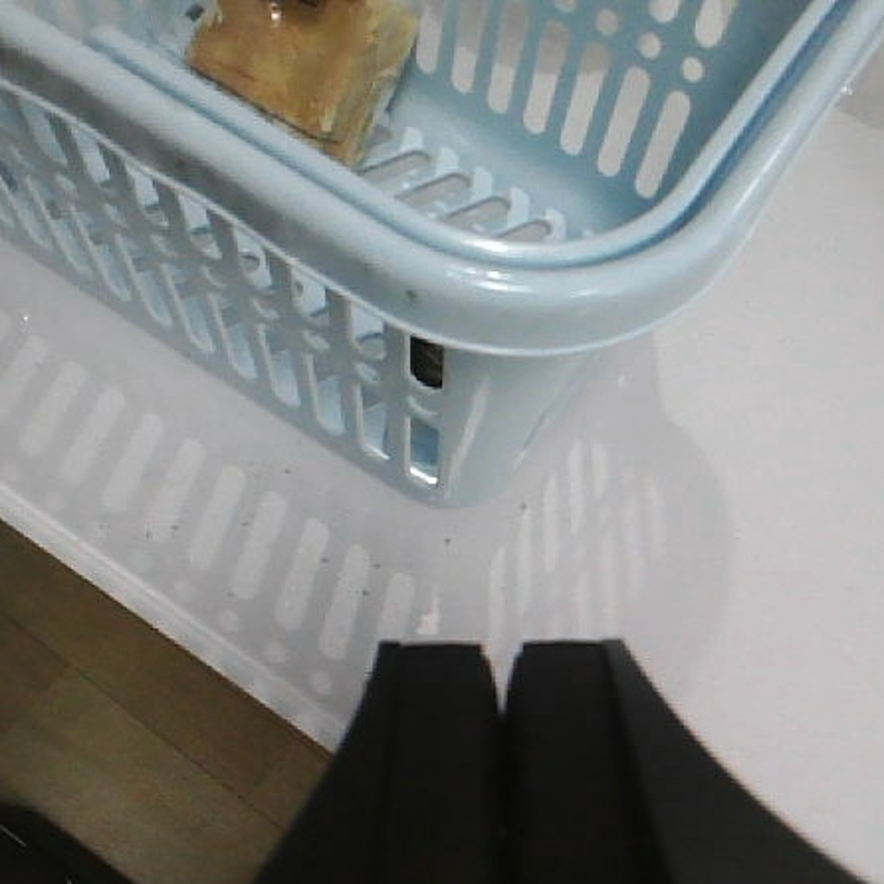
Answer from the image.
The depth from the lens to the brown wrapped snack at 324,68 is 38.9 cm.
